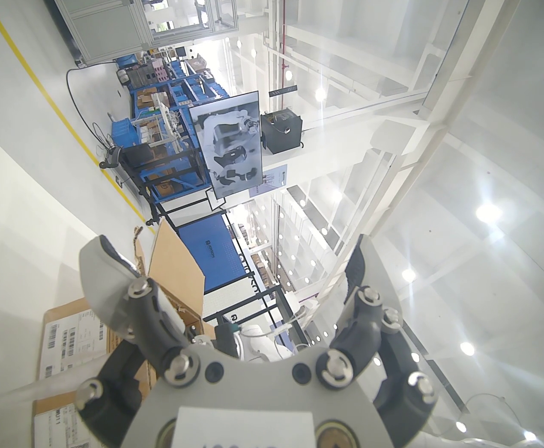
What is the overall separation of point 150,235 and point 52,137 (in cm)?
154.7

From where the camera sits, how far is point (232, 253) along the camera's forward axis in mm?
3533

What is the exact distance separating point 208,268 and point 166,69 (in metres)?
4.588

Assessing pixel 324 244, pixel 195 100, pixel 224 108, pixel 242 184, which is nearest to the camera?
pixel 224 108

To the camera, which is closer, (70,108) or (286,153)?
(70,108)

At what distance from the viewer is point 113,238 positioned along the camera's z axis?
172.0 cm

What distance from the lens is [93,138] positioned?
1914mm

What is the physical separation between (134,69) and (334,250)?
6.733 meters

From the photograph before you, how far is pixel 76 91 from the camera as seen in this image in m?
1.814

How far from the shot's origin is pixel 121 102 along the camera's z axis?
3.406m

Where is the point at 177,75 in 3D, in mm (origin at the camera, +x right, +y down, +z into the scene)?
(-2199, -3466, 4561)

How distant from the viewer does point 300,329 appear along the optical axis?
97.1 cm

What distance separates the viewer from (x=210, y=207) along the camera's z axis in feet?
11.983

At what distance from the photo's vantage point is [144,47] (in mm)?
2059

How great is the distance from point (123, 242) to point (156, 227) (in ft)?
3.582

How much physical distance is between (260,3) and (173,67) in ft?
7.629

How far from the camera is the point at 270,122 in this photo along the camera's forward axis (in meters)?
3.408

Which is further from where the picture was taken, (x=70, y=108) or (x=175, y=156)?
(x=175, y=156)

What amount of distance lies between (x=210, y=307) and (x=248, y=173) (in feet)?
7.049

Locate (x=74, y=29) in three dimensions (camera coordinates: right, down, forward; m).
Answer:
(-1.913, -1.911, 1.659)

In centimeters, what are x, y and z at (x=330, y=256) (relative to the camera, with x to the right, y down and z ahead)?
(183.6, 101.8, 649.6)

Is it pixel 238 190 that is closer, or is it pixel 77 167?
pixel 77 167

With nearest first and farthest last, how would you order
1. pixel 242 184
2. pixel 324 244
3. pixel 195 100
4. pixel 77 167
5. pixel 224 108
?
1. pixel 77 167
2. pixel 224 108
3. pixel 242 184
4. pixel 195 100
5. pixel 324 244
